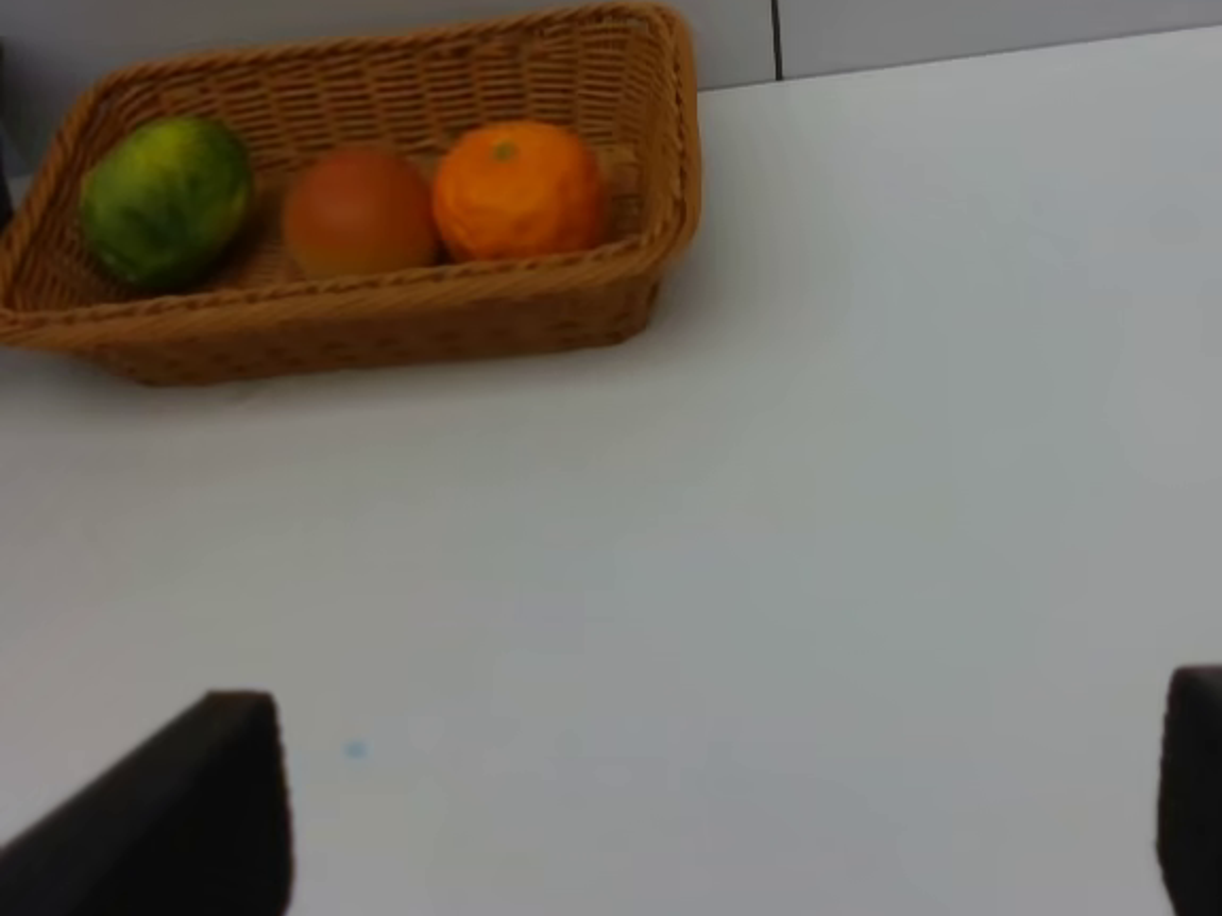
To grasp the green fruit, what opening width is needed? Use cm. A rough figure will do.
9
How far off is the orange located at (x=517, y=185) from whoever took this picture? Use cm. A rough figure will do.
55
Give an estimate of the distance between the orange located at (x=517, y=185) and the green fruit located at (x=166, y=196). Use cm. A rough figure will do.
16
